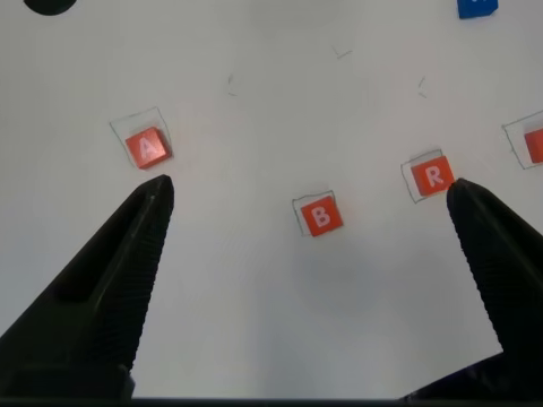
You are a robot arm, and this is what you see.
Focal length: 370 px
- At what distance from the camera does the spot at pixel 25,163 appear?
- about 35.4 centimetres
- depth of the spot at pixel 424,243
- about 34.8 centimetres
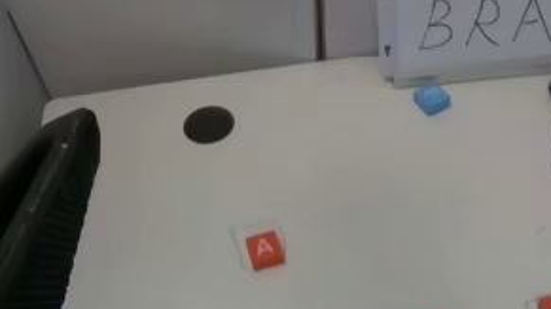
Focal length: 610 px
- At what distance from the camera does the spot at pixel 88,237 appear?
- about 61.5 centimetres
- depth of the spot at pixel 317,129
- about 68.7 centimetres
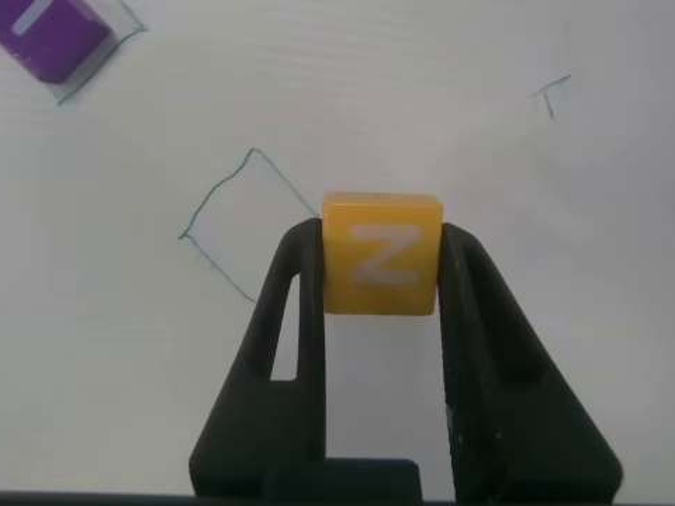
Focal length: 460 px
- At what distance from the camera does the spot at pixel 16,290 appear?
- about 19.1 centimetres
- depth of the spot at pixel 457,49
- about 18.3 centimetres
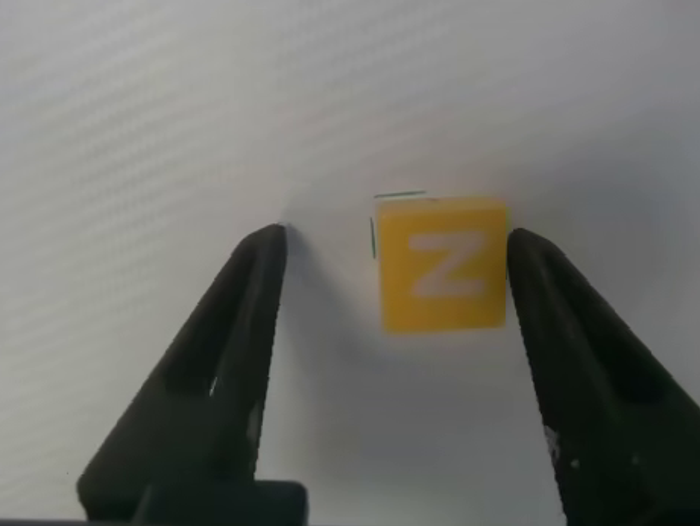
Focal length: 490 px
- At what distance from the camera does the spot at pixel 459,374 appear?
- about 13.9 centimetres
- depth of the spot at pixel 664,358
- about 13.7 centimetres
